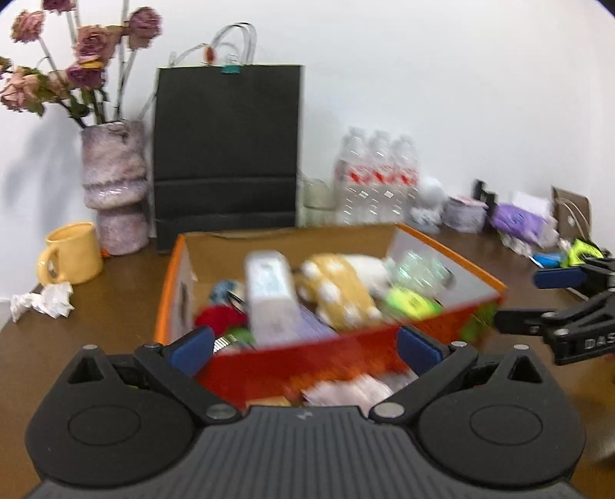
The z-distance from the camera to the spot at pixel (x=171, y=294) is 22.7 centimeters.
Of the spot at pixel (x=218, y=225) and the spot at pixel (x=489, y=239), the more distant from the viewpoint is the spot at pixel (x=489, y=239).
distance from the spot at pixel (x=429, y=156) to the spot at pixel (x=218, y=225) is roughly 54.7 centimeters
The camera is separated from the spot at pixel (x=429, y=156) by 66.3 centimeters.
